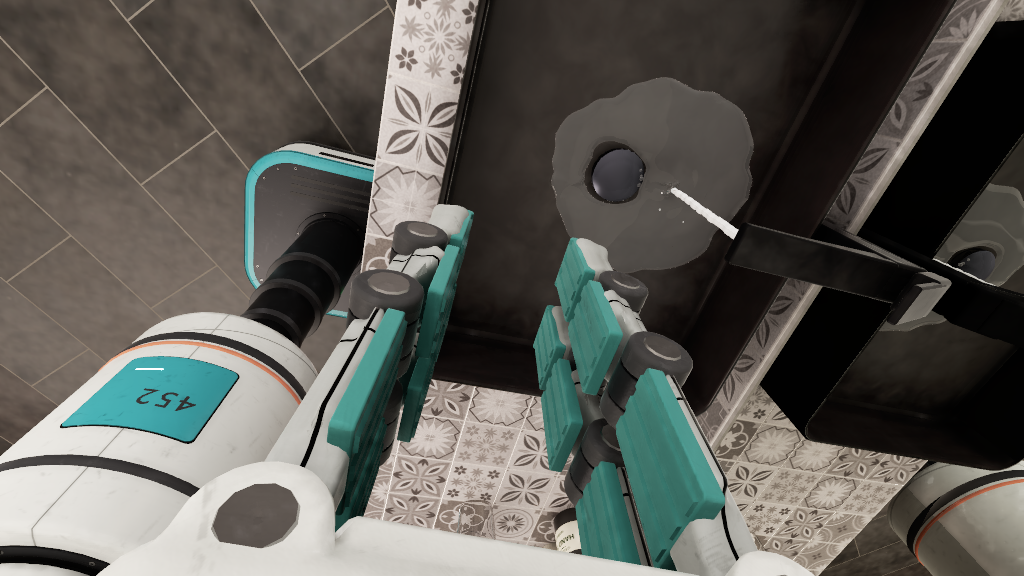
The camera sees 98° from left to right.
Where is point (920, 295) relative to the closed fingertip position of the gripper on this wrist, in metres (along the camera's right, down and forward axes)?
(0.329, -0.001, 0.213)

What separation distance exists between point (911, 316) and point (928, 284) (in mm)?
29

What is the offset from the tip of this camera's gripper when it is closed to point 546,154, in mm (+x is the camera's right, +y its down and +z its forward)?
(44, -167, 391)

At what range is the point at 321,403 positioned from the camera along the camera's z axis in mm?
63

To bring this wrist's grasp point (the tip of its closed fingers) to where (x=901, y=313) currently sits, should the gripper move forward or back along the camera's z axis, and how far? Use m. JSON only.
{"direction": "forward", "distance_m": 0.217}

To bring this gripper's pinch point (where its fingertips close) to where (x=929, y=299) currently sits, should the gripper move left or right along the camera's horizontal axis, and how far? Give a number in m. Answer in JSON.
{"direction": "right", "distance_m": 0.360}

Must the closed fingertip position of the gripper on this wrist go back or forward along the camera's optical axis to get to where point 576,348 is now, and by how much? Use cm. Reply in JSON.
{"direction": "back", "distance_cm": 2.6}

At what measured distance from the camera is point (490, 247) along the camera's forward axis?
0.59 m

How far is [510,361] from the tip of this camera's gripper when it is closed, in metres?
0.47

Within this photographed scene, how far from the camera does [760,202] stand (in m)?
0.58

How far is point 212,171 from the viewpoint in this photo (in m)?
1.33

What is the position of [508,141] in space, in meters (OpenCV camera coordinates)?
(-0.004, -0.172, 0.530)

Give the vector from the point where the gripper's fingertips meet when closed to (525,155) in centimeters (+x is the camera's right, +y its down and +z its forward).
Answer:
(1.8, -16.5, 39.0)

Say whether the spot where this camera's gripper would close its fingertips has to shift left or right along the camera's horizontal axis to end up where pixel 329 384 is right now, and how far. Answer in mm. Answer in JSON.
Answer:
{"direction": "left", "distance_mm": 26}

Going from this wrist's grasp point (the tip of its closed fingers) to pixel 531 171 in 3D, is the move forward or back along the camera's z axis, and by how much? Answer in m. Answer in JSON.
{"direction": "forward", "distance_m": 0.399}

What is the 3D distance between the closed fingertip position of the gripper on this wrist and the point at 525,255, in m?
0.45

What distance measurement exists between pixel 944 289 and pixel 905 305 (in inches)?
3.02

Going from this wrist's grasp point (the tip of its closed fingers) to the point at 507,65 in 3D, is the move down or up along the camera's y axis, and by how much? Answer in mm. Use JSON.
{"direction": "up", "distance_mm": 249}

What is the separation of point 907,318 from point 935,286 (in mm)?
34

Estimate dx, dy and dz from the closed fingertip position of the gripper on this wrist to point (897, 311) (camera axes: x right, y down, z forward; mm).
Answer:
(315, 12, 219)
